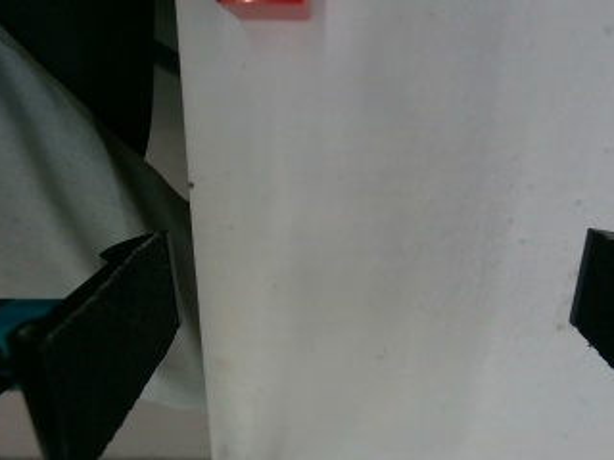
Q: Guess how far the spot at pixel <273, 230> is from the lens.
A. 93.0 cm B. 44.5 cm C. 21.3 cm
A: C.
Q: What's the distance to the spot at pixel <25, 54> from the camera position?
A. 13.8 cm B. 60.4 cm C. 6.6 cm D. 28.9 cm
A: D.
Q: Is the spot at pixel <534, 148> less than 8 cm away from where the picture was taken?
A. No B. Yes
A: A.
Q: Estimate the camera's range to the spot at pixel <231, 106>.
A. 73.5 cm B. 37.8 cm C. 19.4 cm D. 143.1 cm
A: C.
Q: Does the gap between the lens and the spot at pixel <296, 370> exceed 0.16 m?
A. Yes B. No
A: A.
